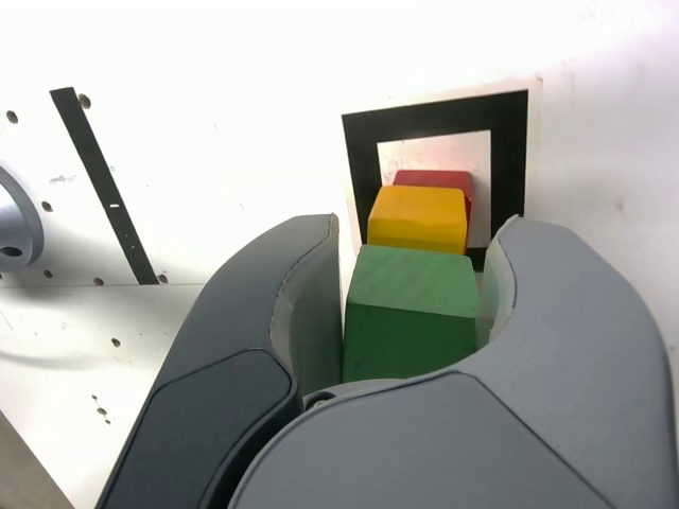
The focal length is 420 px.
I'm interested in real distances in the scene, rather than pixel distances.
The distance separating pixel (54, 274) and pixel (137, 373) is roughly 0.118 metres.
The vector from pixel (128, 58) to pixel (530, 216) has a length of 0.256 metres.
Of pixel (54, 274) and pixel (39, 454), the one in front from the camera's view is pixel (54, 274).
Pixel (137, 373) appears at a camera distance of 0.395 metres.
